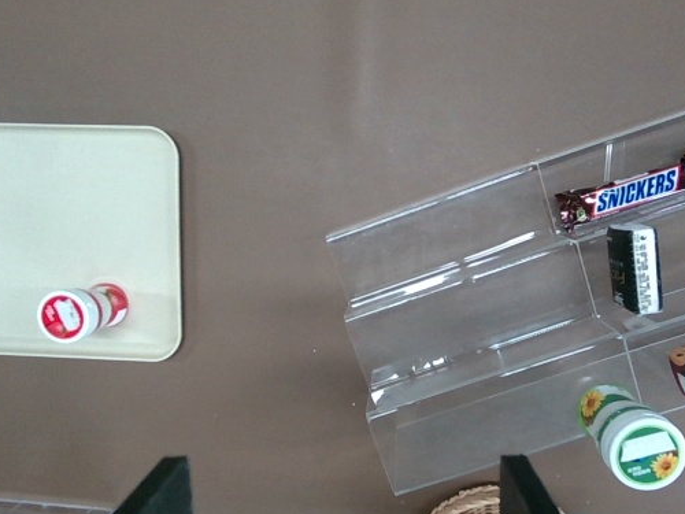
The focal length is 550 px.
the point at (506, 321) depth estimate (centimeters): 58.4
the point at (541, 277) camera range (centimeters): 57.3
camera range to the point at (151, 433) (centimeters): 65.0
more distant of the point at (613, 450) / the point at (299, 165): point at (299, 165)
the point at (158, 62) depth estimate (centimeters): 60.7
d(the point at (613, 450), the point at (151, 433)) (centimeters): 51.4
